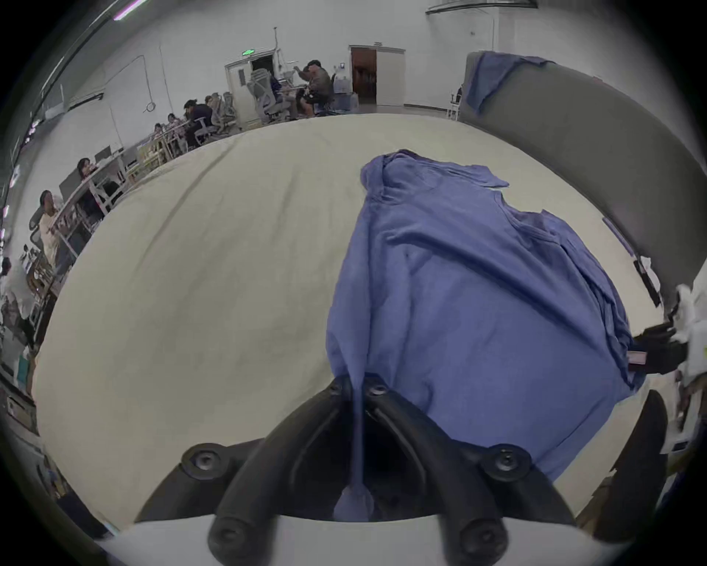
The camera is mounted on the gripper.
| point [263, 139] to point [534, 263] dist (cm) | 82.5 |
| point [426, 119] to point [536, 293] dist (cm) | 105.8 |
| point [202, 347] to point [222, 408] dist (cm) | 6.2 |
